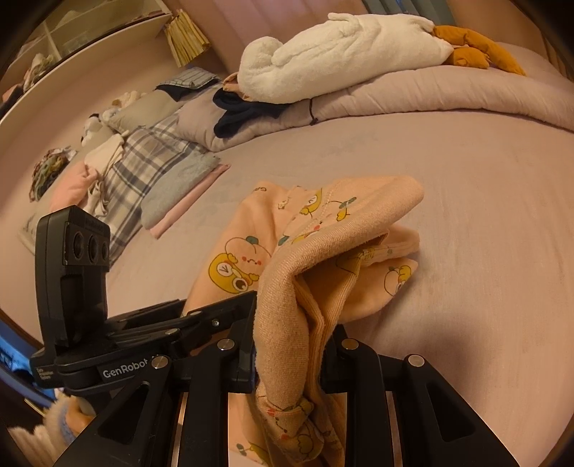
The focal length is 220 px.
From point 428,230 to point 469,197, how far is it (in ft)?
0.222

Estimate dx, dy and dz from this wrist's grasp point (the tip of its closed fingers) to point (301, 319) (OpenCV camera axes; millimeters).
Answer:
(4, -13, -61)

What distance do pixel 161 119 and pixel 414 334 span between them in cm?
119.5

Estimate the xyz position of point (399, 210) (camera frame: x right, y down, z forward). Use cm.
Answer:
(4.5, -1.4, 7.9)

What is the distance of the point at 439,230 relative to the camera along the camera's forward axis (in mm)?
160

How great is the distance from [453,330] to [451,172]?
18.0cm

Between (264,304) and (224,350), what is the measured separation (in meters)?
0.028

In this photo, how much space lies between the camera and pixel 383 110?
35.8cm

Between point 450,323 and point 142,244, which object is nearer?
point 450,323

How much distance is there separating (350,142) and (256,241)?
0.909ft

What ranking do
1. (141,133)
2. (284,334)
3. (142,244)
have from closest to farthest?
(284,334) < (142,244) < (141,133)

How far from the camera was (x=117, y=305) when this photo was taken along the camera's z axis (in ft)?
1.157

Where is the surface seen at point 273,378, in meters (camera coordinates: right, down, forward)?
(-0.004, 0.043, 0.063)

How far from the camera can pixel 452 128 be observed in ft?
0.778

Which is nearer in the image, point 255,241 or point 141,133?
point 255,241

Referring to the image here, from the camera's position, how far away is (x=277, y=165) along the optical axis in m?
0.398

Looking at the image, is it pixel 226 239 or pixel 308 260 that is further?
pixel 226 239

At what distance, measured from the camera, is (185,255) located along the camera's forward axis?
0.337 metres

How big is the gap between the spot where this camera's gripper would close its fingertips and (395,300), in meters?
0.081

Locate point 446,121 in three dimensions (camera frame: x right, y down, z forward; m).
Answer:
(0.272, -0.211, 0.255)

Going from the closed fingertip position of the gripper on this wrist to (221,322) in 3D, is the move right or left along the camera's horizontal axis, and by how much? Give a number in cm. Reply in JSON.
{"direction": "left", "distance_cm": 3.7}

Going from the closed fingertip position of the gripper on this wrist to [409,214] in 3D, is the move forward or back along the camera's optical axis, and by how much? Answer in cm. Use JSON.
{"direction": "forward", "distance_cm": 5.7}

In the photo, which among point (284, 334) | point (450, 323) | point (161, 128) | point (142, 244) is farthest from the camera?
point (161, 128)

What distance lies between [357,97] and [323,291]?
466 millimetres

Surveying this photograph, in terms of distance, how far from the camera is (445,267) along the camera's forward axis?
138mm

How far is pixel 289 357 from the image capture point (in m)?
0.063

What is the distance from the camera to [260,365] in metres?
0.064
